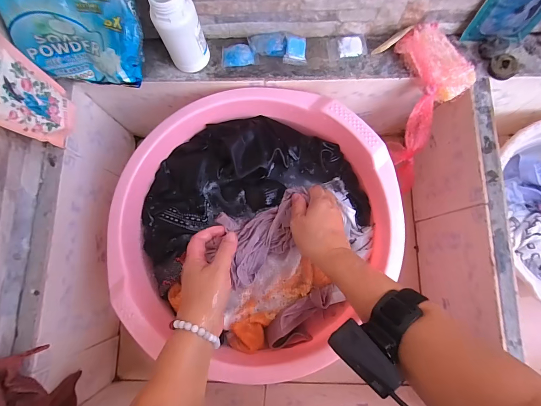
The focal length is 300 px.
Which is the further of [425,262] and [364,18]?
[425,262]

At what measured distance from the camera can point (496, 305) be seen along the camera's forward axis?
38.4 cm

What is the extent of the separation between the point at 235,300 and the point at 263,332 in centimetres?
6.0

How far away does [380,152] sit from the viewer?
0.420 meters

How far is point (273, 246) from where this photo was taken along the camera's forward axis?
1.466ft

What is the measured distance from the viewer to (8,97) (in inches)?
14.21

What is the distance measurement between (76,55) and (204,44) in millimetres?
178

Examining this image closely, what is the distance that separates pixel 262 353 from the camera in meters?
0.411

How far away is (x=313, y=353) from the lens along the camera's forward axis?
406 mm

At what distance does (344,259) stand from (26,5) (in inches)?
18.83

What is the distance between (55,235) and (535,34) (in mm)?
760

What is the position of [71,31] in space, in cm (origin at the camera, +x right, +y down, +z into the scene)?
(-25.5, -21.9, 38.7)

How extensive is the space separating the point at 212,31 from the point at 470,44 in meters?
0.386

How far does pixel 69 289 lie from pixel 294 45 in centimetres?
49.6

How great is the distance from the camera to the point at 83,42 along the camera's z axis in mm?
416

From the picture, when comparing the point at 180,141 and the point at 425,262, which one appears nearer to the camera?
the point at 180,141

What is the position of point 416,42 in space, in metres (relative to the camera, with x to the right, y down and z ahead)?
(0.206, -0.228, 0.427)

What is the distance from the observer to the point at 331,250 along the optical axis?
1.185 feet

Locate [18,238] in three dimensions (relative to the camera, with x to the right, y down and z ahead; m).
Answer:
(-0.336, 0.047, 0.402)

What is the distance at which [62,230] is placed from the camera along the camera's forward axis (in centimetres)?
43.7

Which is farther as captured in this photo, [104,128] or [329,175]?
[104,128]
